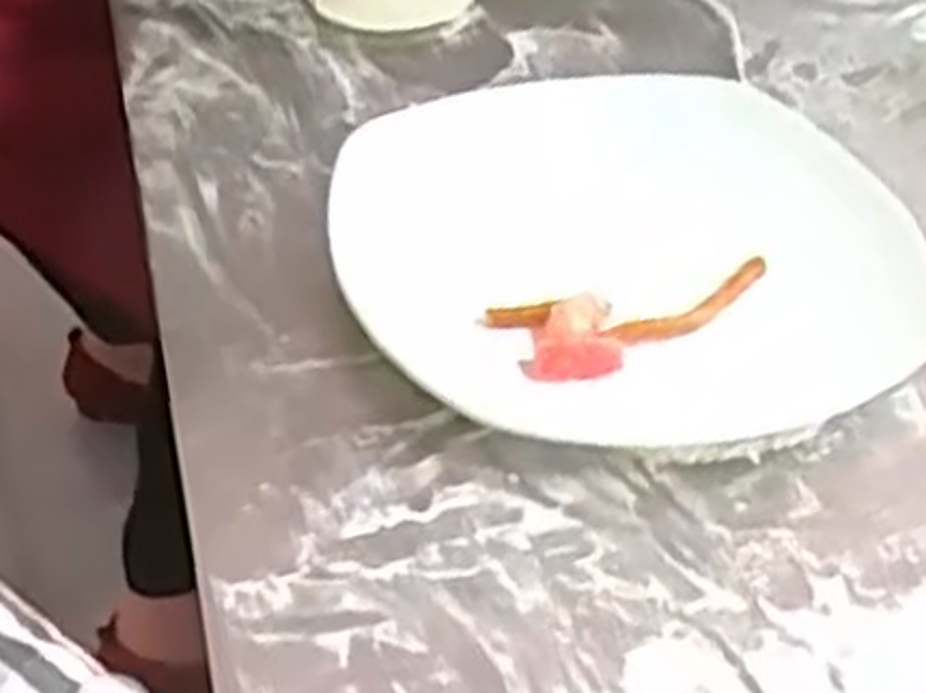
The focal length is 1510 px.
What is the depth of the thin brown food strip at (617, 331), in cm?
46.0
